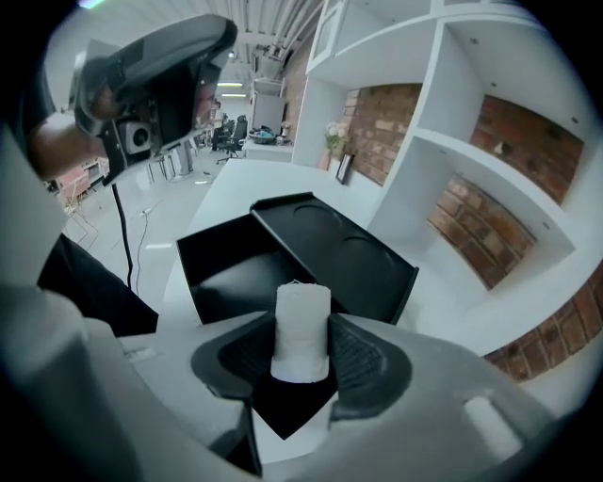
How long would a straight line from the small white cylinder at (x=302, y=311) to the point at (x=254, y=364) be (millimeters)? Around 50 mm, point to point.
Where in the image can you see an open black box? (x=221, y=268)
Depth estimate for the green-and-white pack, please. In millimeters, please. I can't spot any green-and-white pack.
